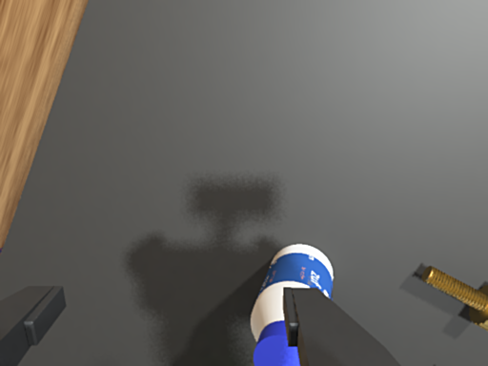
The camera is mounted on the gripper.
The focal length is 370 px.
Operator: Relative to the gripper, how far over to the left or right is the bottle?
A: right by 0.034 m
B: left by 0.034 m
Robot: A
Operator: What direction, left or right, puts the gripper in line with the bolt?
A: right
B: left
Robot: A
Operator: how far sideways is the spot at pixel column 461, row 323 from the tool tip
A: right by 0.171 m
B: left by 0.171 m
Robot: A
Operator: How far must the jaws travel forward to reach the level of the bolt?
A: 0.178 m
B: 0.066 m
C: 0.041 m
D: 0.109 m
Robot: D
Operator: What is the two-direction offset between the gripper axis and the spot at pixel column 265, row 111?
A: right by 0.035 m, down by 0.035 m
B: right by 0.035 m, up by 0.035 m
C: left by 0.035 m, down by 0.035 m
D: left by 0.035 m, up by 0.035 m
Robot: B
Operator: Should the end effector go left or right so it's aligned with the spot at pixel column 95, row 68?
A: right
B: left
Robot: B
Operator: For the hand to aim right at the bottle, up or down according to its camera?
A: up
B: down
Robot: B
